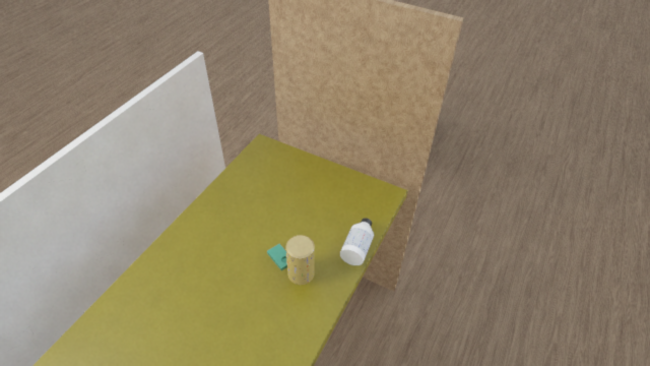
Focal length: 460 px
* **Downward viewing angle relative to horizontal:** 47 deg
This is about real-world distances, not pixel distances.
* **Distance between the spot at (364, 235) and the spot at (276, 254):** 22.9 centimeters
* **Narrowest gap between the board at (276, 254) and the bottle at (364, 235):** 11.7 centimeters
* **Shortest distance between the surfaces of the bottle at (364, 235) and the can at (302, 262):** 7.3 centimeters
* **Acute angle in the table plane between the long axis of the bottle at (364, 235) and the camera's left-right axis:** 68 deg
